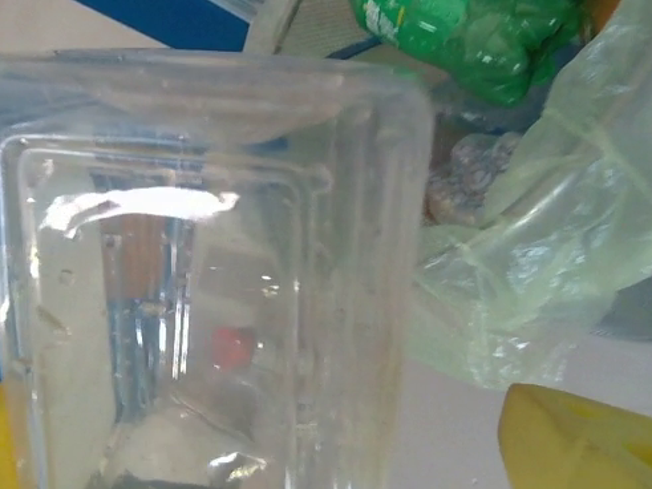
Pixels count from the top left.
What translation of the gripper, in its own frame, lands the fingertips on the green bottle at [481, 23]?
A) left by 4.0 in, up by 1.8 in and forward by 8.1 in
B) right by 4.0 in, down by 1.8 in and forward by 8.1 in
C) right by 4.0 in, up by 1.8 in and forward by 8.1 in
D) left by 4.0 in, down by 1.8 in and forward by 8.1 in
C)

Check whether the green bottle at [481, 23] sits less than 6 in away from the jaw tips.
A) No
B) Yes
A)

